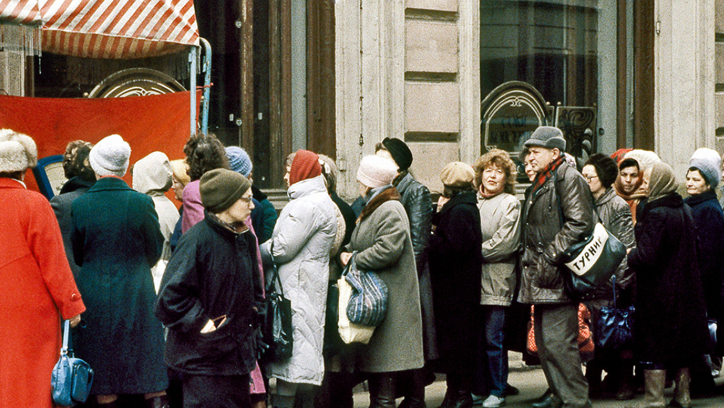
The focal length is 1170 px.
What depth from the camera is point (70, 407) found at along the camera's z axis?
5.98m

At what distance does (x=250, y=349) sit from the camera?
5.38 metres

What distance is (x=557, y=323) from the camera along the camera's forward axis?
23.9ft

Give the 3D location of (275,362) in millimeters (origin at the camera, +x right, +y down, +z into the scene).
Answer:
(-502, 916, 6759)

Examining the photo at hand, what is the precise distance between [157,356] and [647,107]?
7912 millimetres

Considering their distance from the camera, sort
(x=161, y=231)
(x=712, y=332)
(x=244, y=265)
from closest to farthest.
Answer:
(x=244, y=265), (x=161, y=231), (x=712, y=332)

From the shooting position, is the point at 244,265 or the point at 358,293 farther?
the point at 358,293

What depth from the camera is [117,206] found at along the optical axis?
6215 mm

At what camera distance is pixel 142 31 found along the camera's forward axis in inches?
287

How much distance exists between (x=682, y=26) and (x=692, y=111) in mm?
908

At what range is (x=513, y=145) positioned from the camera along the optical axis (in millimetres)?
11456

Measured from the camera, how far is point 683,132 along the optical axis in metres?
12.5

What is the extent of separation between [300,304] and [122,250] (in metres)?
1.11

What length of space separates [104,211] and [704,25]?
8228mm

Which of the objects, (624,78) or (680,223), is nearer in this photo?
(680,223)

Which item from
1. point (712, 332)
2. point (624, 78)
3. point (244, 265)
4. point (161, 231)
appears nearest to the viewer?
point (244, 265)

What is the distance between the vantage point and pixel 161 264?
270 inches

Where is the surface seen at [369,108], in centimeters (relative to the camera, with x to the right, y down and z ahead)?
(6, -81, 1001)

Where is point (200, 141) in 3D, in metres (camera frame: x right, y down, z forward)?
(-0.90, -0.35, 6.56)

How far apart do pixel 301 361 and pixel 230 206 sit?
5.34ft

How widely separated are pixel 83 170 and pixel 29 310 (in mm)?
1160

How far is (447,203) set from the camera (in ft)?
25.2

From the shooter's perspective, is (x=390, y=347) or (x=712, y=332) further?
(x=712, y=332)
